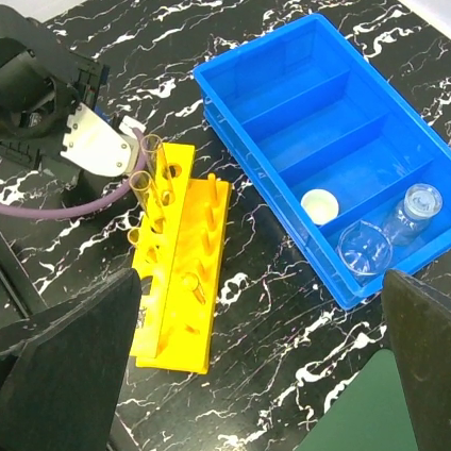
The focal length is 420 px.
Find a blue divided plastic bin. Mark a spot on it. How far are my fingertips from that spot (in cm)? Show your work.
Where the fingertips would meet: at (259, 278), depth ≈ 14.9 cm
Blue divided plastic bin: at (304, 113), depth ≈ 57.6 cm
Ahead = object depth − fingertip depth = 57.6 − 14.9 = 42.7 cm
Right of the fingertips ≈ 5.7 cm
Down from the fingertips ≈ -17.2 cm
Total distance = √(ahead² + right² + down²) = √(42.7² + 5.7² + (-17.2)²) = 46.4 cm
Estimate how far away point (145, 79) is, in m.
0.62
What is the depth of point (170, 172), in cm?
45.8
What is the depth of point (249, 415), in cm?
44.1
